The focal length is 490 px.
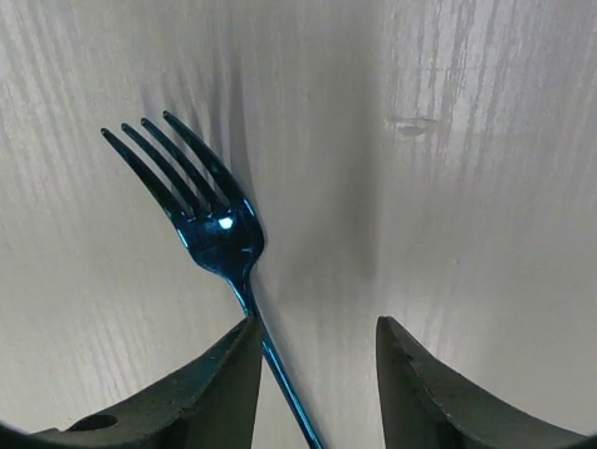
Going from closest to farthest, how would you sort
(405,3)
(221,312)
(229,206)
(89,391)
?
(405,3)
(229,206)
(221,312)
(89,391)

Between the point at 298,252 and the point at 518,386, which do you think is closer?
the point at 298,252

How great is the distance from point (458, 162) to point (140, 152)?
8.8 cm

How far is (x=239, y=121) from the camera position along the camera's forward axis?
0.437 ft

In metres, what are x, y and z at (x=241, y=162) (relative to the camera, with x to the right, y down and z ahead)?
(-0.015, -0.017, 0.139)

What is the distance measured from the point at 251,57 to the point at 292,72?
0.034 ft

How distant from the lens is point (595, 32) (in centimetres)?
11.8

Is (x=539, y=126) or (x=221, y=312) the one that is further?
(x=221, y=312)

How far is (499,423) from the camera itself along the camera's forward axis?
6.9cm

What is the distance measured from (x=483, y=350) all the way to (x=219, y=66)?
0.127 meters

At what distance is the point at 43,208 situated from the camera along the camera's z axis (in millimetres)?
148

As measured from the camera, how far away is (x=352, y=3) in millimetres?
119

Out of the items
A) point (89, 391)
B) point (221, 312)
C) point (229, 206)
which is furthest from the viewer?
point (89, 391)

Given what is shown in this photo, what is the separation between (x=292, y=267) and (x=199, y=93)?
0.058m

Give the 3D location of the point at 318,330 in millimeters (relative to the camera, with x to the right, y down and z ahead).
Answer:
(7, 36, 167)

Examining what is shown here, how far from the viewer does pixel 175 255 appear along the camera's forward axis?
15.4 centimetres

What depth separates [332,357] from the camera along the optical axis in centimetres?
17.2

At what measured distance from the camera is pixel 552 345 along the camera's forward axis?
0.166m

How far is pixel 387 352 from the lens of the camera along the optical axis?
118 millimetres

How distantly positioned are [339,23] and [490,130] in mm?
49

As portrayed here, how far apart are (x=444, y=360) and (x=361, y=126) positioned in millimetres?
91

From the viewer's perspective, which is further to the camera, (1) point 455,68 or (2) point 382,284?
(2) point 382,284

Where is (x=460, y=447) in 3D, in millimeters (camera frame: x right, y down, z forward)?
(20, 27, 58)
